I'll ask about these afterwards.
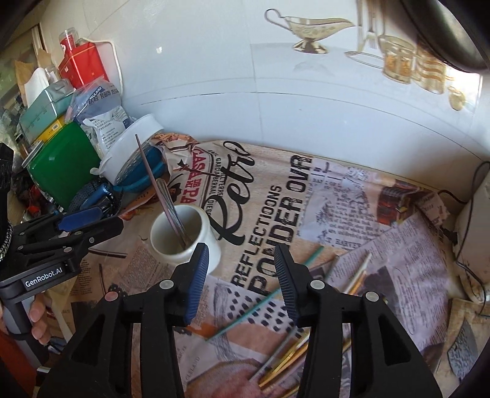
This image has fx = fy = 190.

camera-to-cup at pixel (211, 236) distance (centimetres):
26
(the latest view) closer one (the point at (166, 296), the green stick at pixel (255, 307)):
point at (166, 296)
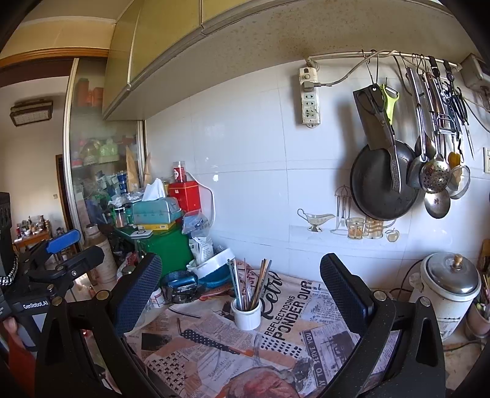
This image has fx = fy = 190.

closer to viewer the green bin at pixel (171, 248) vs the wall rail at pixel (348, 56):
wall rail
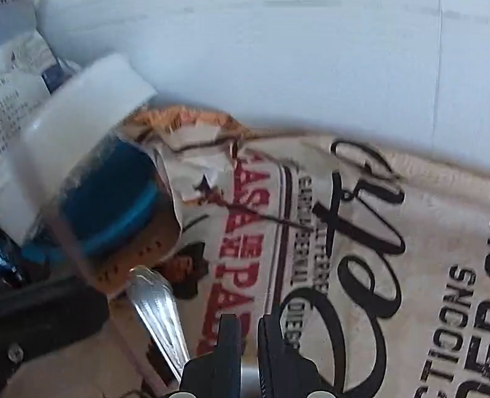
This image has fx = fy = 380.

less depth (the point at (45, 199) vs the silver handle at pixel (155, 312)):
silver handle at pixel (155, 312)
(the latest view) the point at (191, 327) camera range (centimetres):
29
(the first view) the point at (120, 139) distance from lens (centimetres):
30
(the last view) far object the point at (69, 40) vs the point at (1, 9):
point at (69, 40)
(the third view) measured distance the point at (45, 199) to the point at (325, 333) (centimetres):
22
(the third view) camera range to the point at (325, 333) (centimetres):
26
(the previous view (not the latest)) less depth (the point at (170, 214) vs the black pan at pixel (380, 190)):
black pan at pixel (380, 190)
